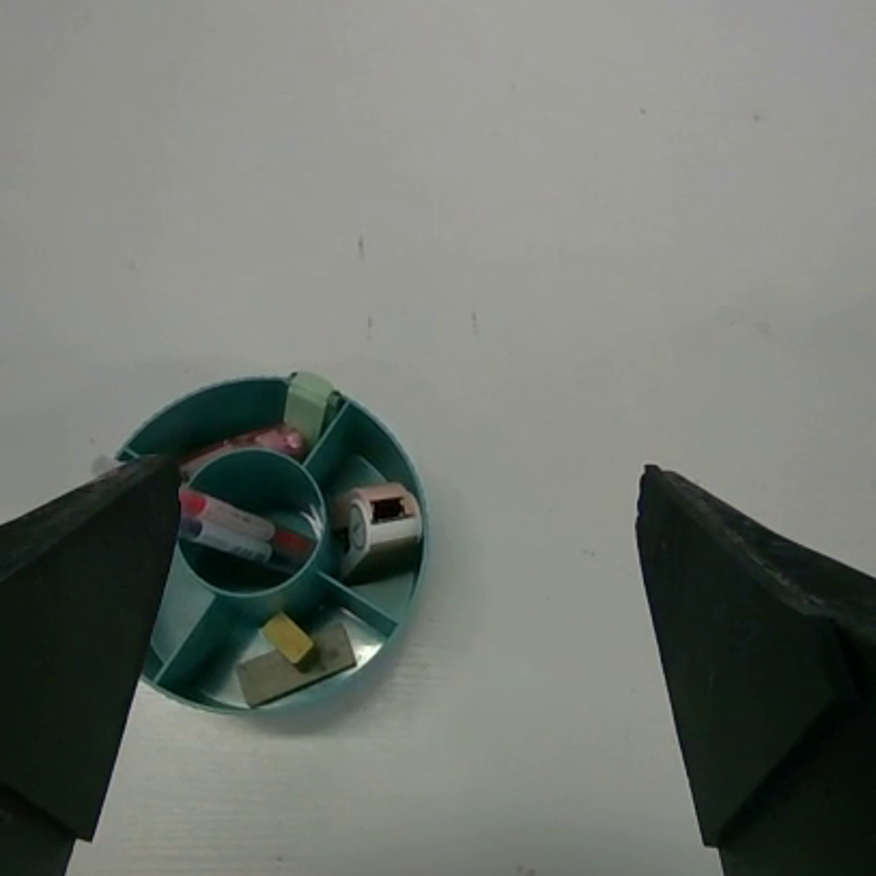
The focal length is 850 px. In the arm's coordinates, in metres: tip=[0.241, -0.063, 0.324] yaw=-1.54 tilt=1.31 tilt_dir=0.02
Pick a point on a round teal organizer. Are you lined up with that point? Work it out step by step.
Round teal organizer: at (209, 620)
Where the gripper would land if lowered straight down: (379, 672)
Gap right in the image ≈ -0.073 m
Gap up in the image ≈ 0.010 m
Image right, in the arm's axes = (cos(yaw), sin(yaw)) = (cos(-1.54), sin(-1.54)) = (0.031, -1.000)
Image up, in the arm's axes = (-sin(yaw), cos(yaw)) = (1.000, 0.031)
Move = gap right × image right + gap up × image up = -0.073 × (0.031, -1.000) + 0.010 × (1.000, 0.031) = (0.008, 0.073) m
New position = tip + move = (0.241, -0.063) + (0.008, 0.073) = (0.249, 0.010) m
Distance to move = √(0.008² + 0.073²) = 0.073 m
Lined up (within 0.02 m)? 0.073 ≥ 0.02, so no
